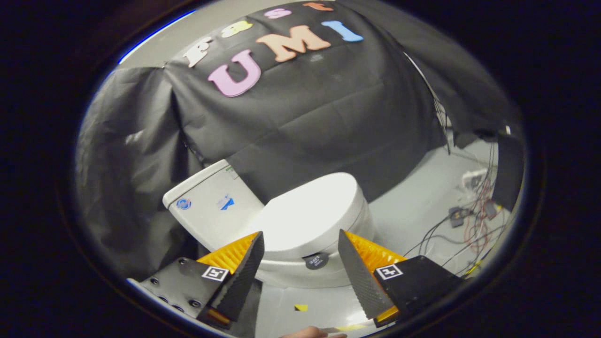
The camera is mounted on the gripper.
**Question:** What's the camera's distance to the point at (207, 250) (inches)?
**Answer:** The depth is 20.2 in.

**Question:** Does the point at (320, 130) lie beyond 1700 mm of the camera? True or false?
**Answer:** false

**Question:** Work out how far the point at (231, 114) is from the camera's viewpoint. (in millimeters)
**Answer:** About 722 mm from the camera.

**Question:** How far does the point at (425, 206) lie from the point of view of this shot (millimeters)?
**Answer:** 548 mm.

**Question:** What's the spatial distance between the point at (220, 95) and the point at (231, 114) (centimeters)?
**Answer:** approx 17.3 cm

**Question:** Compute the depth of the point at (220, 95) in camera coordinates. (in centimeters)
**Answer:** Depth: 67.9 cm.

